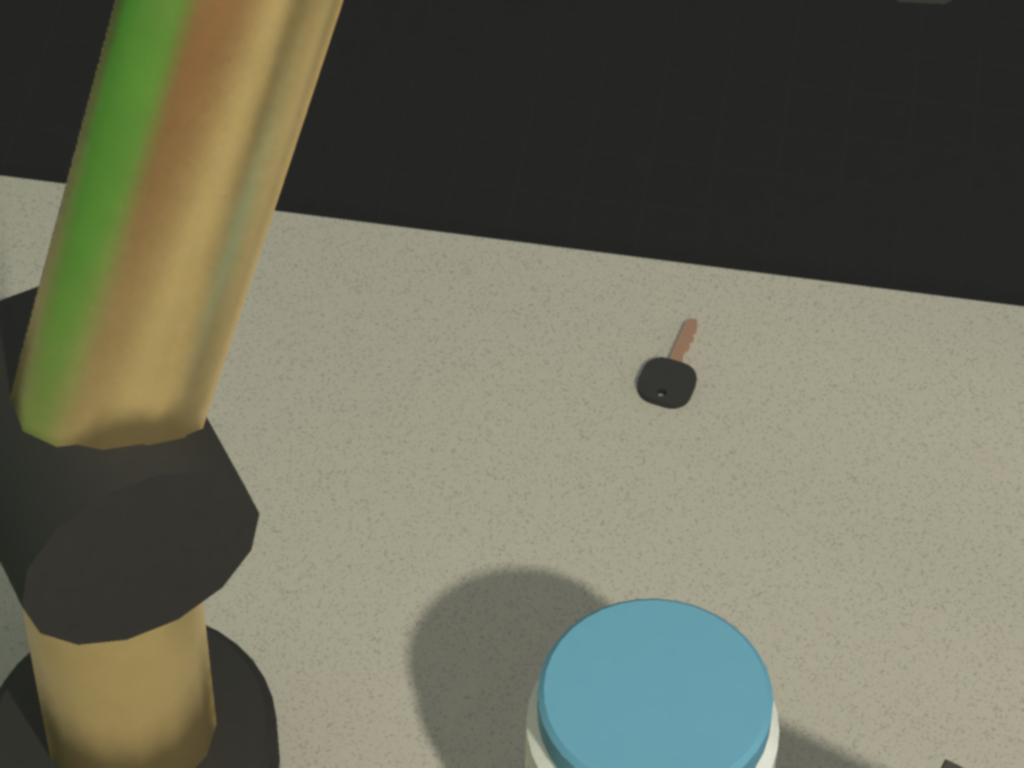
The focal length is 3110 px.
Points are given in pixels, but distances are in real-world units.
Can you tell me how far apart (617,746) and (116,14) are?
304 millimetres

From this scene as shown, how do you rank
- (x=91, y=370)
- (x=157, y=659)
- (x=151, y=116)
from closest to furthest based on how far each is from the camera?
(x=151, y=116) < (x=91, y=370) < (x=157, y=659)

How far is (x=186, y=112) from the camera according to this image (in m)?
0.88

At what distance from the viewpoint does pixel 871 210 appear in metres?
2.32

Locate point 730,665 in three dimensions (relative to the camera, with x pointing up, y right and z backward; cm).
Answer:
(-9.5, 7.4, -104.8)

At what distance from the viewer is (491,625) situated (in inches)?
47.80

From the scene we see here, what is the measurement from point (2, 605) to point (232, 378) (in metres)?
0.14

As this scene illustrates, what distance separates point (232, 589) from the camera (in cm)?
122.3

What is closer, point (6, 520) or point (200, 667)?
point (6, 520)

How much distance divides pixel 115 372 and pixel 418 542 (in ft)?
1.01

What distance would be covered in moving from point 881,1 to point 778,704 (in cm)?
135.1

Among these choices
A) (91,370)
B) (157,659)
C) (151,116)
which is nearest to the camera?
(151,116)

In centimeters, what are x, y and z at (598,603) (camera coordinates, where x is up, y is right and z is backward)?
(-8.6, 3.4, -122.1)

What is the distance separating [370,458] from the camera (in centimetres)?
126.4

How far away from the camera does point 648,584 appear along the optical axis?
1.23 m

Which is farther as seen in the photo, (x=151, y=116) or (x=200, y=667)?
(x=200, y=667)

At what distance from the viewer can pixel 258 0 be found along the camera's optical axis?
0.85 meters

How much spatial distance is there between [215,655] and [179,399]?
219 mm

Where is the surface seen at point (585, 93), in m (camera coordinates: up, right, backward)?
(0.223, 0.056, -2.393)

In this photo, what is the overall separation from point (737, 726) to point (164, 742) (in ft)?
0.69

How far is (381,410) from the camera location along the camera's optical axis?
4.200ft

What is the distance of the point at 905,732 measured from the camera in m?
1.19

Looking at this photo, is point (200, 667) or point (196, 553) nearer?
point (196, 553)
